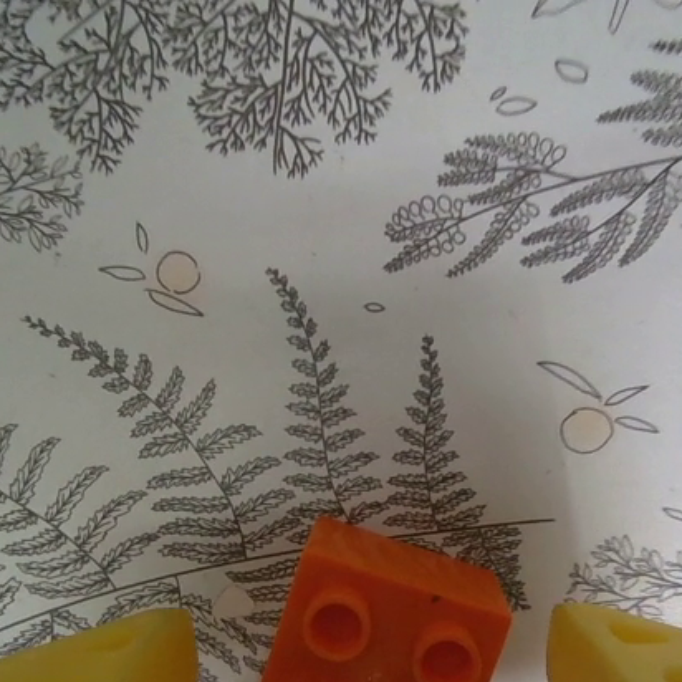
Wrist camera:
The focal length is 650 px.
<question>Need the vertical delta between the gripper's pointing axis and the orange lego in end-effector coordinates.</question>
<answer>Down: 0.3cm.</answer>
